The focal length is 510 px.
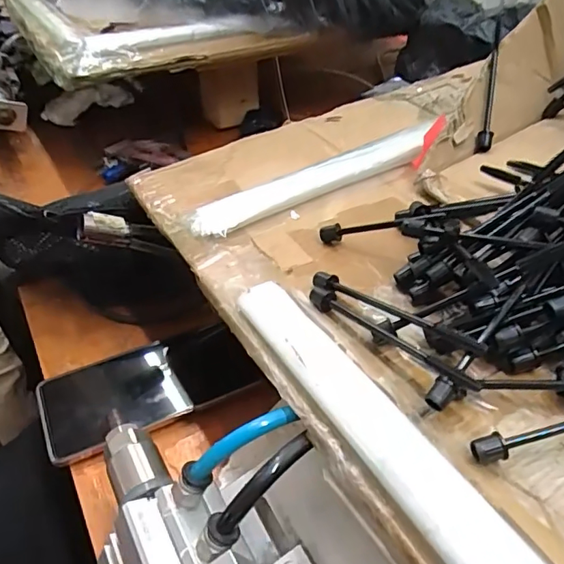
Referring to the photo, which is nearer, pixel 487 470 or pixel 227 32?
pixel 487 470

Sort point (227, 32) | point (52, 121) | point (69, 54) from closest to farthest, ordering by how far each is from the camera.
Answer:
point (69, 54), point (227, 32), point (52, 121)

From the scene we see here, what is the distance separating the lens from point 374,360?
247mm

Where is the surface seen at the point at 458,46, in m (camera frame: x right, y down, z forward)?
(0.212, -0.282, 0.623)

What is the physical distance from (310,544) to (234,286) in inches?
5.60

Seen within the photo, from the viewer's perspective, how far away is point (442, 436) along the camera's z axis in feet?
0.701

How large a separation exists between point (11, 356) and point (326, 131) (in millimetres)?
633

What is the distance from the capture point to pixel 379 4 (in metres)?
0.621

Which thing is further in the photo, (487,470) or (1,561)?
(1,561)

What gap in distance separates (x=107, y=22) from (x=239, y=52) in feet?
0.543

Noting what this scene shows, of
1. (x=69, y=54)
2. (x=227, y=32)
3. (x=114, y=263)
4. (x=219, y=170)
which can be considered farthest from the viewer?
(x=227, y=32)

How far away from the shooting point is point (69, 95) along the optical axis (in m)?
0.732

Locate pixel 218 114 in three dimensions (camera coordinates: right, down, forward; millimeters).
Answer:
(-92, -241, 742)

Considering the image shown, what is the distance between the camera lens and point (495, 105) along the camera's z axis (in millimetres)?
382

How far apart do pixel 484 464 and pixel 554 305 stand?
0.245 feet

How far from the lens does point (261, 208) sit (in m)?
0.342

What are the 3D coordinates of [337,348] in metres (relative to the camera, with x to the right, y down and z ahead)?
(0.026, 0.031, 0.241)

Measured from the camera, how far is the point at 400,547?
18.4 centimetres

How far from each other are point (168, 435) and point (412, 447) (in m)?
0.223

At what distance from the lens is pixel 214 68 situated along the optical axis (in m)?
0.624

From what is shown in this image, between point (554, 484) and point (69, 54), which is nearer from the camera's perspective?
point (554, 484)

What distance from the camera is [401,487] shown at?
188 mm

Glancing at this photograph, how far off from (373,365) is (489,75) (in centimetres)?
25.5
